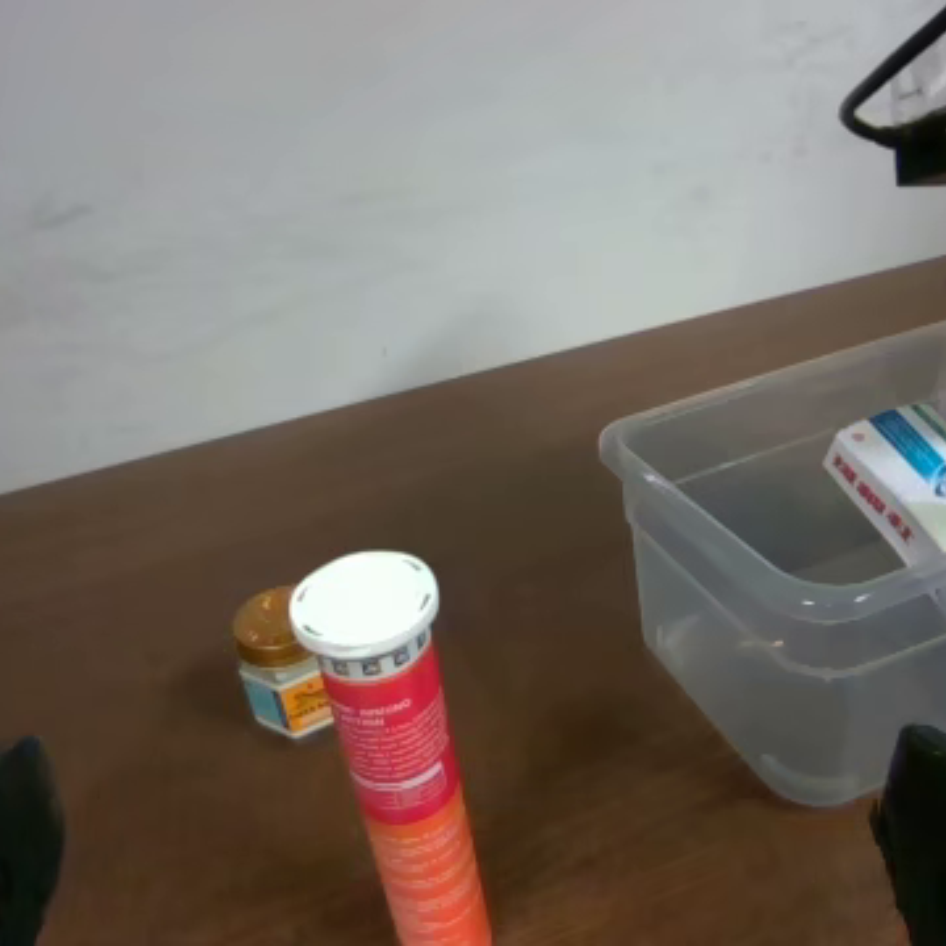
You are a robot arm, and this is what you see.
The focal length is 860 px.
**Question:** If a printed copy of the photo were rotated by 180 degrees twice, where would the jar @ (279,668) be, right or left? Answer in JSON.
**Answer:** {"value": "left"}

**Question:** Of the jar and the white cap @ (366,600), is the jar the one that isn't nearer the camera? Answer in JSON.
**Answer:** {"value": "yes"}

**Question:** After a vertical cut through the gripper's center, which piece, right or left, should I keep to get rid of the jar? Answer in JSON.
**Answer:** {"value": "right"}

